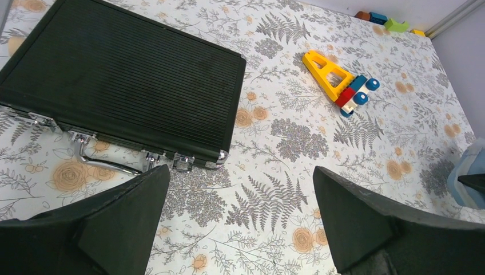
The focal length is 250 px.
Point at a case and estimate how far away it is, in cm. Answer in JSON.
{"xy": [111, 78], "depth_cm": 33.3}
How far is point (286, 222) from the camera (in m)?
0.413
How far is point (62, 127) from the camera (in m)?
0.321
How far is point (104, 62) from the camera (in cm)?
33.9
